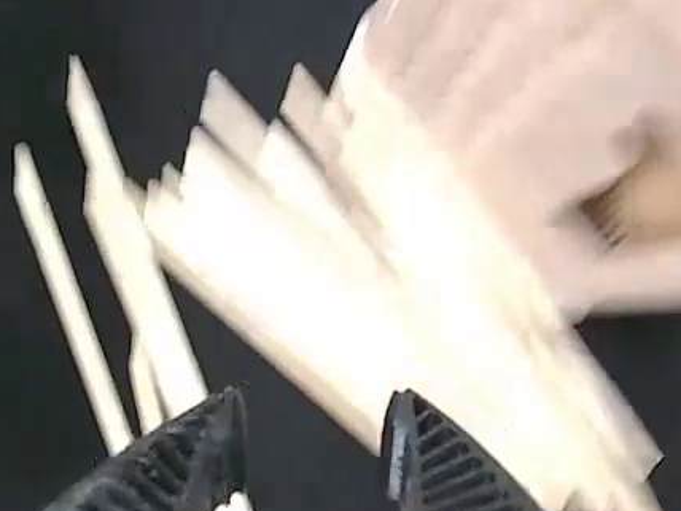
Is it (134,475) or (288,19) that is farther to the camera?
(288,19)

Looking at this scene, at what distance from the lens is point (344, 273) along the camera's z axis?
26.6 cm

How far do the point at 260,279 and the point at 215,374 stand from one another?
3.8cm

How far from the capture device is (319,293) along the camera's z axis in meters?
0.26

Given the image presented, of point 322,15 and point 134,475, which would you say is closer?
point 134,475

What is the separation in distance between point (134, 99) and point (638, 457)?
23.1 cm

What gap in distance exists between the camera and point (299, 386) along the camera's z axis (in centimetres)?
26.2

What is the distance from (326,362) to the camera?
0.26m

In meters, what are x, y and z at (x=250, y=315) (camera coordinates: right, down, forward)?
(-0.033, 0.022, 0.260)

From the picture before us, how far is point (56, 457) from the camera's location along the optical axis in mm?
245

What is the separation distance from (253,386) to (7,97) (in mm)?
133

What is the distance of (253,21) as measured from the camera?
0.26m

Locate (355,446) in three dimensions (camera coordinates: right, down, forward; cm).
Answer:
(0.6, 7.1, 26.5)

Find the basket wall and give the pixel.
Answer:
(619, 113)

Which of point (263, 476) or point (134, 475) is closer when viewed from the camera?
point (134, 475)

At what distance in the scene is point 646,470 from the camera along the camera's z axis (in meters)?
0.28

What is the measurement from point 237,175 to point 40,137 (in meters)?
0.07

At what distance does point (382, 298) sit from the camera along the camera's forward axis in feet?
0.88
